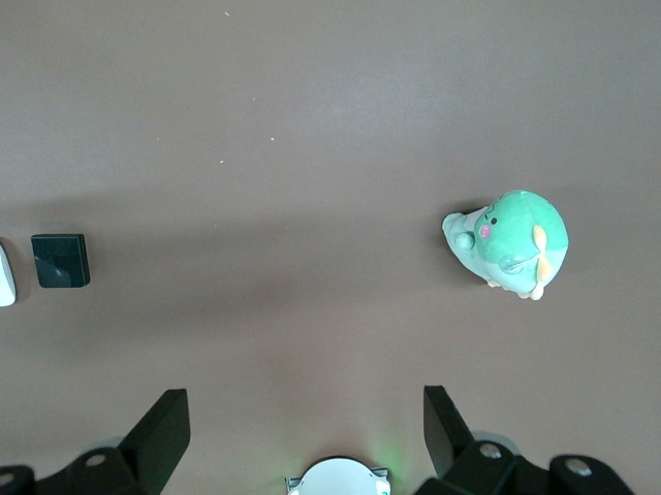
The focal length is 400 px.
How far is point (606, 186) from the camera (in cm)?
61.7
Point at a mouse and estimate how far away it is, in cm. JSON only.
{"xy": [7, 289], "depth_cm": 62.1}
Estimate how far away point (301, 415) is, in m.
0.70
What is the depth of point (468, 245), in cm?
53.7
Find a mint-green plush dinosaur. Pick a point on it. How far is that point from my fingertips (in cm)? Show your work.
Where the fingertips would meet: at (306, 394), depth ≈ 16.4 cm
Mint-green plush dinosaur: at (512, 242), depth ≈ 45.8 cm
Forward = object depth − fingertip depth = 45.8 − 16.4 = 29.4 cm
Right of the fingertips ≈ 21.8 cm
Down from the fingertips ≈ -6.7 cm
Total distance = √(forward² + right² + down²) = √(29.4² + 21.8² + (-6.7)²) = 37.2 cm
